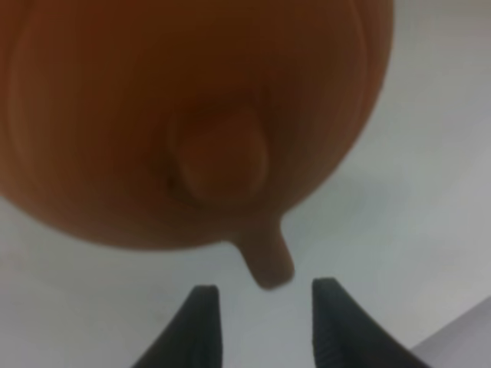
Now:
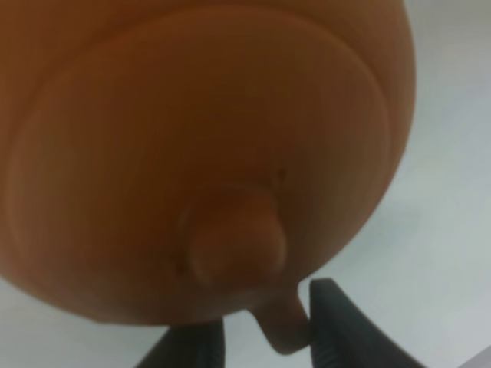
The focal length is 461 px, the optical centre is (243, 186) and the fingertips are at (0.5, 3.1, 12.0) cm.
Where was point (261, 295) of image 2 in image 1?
[245, 221]
